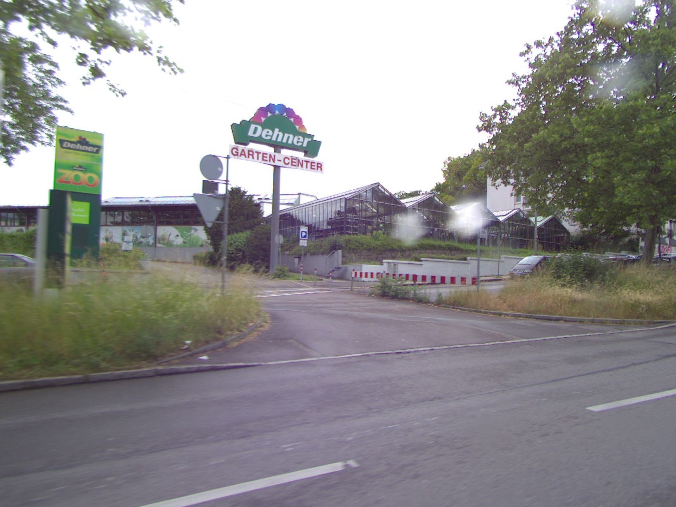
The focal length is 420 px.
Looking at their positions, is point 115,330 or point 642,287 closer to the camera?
point 115,330

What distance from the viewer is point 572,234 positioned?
4940 cm

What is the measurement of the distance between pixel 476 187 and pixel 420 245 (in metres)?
45.4

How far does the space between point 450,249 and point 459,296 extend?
2198cm

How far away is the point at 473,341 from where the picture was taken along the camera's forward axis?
8.45 meters

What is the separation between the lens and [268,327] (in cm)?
877

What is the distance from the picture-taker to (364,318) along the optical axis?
1065 cm

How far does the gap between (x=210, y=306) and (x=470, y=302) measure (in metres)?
8.84

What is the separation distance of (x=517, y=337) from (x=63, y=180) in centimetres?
2032

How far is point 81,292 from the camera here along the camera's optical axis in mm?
7172

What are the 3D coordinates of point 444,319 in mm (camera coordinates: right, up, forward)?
(2773, -1642, 10965)

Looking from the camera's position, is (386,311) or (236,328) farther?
(386,311)

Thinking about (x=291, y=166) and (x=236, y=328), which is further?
(x=291, y=166)

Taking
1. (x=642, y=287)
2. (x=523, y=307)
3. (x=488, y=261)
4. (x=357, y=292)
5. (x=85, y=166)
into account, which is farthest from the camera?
(x=488, y=261)

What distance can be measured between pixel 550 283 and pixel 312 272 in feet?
46.5

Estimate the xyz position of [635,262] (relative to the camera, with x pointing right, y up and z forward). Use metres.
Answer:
(11.97, -0.34, 17.17)

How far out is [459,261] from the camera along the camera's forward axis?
102 ft

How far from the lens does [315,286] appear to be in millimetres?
20306

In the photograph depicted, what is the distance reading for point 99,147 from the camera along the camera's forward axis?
20370 mm

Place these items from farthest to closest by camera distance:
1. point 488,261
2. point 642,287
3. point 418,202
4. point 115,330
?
point 418,202 → point 488,261 → point 642,287 → point 115,330

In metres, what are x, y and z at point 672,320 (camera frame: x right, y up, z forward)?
(9.18, -1.77, 11.71)

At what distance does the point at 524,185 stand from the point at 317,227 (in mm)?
17312

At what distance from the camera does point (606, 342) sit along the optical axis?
838 centimetres
